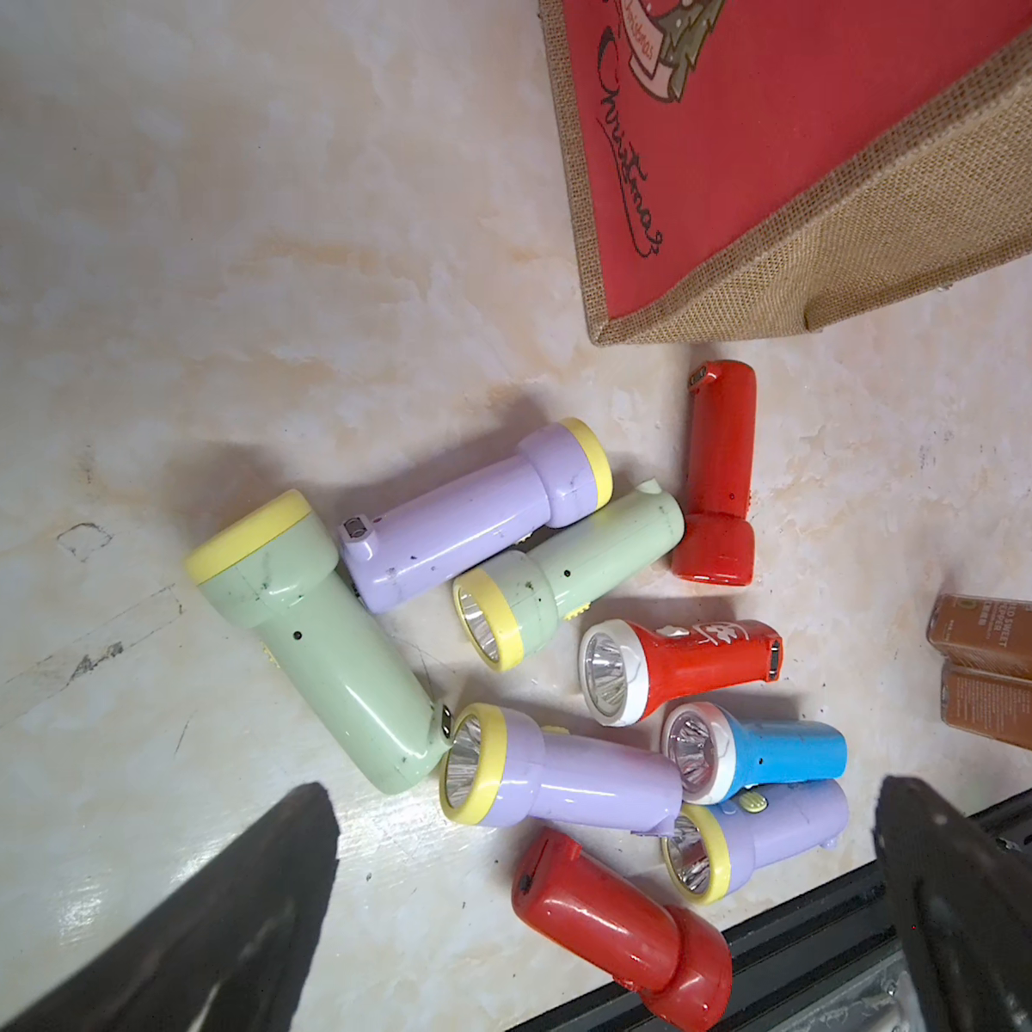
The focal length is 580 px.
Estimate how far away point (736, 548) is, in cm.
31.4
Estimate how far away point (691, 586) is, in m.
0.348
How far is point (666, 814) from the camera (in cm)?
29.2
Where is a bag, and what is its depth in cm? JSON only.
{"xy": [820, 156], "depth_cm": 19.8}
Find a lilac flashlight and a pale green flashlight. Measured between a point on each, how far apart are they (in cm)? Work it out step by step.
Lilac flashlight: pixel (436, 535), depth ≈ 24.2 cm
Pale green flashlight: pixel (522, 592), depth ≈ 25.0 cm
Offset across the image ≈ 4.2 cm
Depth offset = 25.0 − 24.2 = 0.8 cm
Total distance = √(offset across the image² + depth offset²) = √(4.2² + 0.8²) = 4.3 cm
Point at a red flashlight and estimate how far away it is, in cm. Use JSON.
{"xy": [660, 951], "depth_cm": 28.4}
